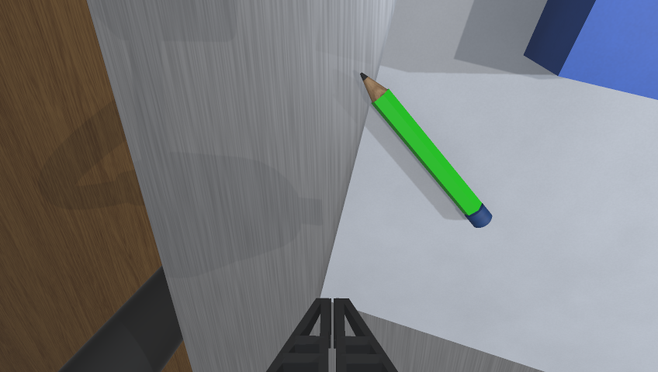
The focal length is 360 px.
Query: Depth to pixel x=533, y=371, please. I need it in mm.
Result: around 229 mm
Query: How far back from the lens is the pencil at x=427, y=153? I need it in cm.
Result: around 16.8 cm
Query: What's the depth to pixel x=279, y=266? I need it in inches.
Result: around 9.4 in
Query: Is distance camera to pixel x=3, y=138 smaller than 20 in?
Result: no
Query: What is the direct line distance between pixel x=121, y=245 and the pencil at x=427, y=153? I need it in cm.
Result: around 150.1 cm
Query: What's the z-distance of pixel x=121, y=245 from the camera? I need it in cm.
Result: around 139.1 cm
